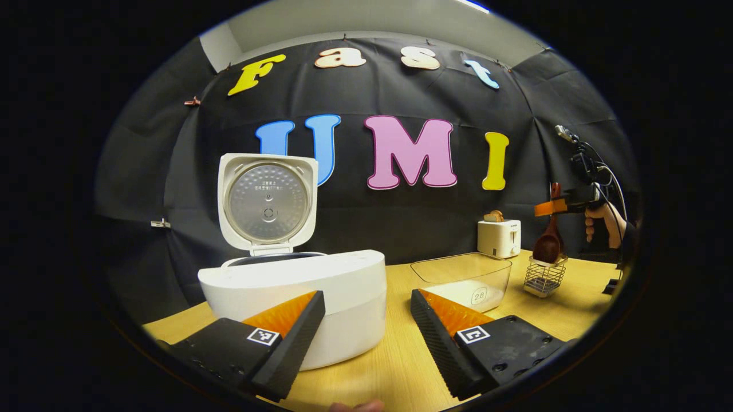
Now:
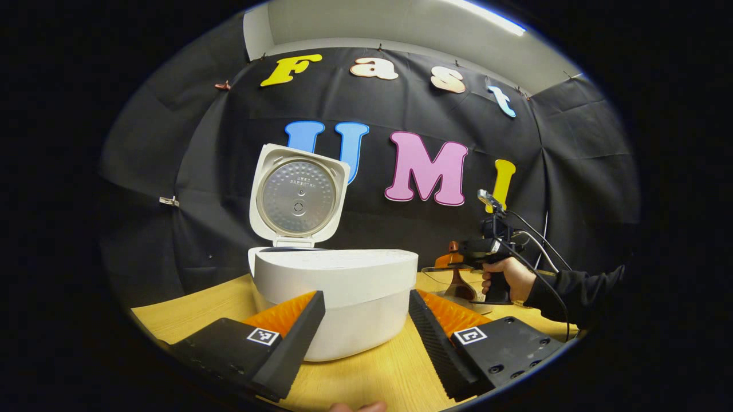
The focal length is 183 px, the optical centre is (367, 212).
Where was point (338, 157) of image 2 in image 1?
[311, 153]
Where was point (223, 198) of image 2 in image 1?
[210, 213]
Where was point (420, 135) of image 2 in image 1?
[397, 116]
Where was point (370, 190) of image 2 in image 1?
[352, 182]
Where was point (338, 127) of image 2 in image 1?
[308, 122]
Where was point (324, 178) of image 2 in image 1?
[292, 179]
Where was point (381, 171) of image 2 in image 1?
[360, 160]
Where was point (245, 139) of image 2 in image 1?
[220, 151]
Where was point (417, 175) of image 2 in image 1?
[400, 160]
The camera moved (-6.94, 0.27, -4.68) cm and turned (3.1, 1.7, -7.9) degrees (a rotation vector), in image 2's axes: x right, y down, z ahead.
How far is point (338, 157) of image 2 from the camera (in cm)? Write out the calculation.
In image 1: (311, 153)
Lens distortion: too large to triangulate
Depth by eye ≈ 63.2 cm
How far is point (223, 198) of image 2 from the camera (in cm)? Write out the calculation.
In image 1: (210, 213)
Lens distortion: too large to triangulate
Depth by eye ≈ 59.8 cm
